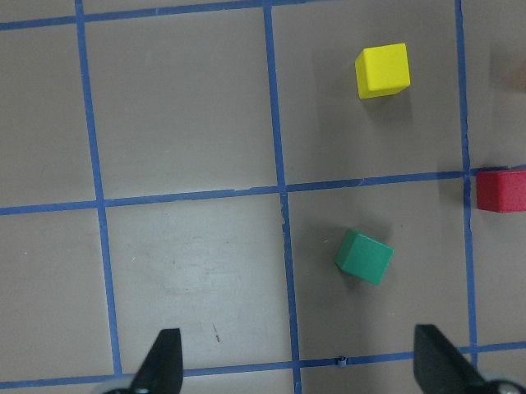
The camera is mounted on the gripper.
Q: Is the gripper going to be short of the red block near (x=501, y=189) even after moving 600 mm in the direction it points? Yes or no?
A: No.
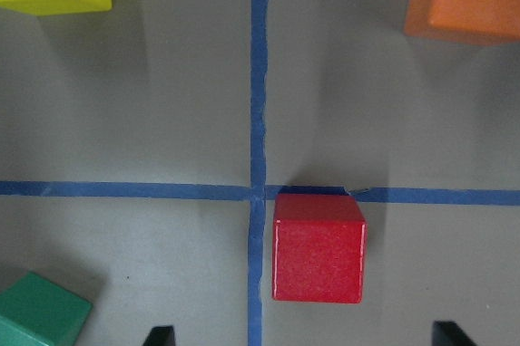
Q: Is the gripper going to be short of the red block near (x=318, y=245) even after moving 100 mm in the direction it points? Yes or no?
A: No.
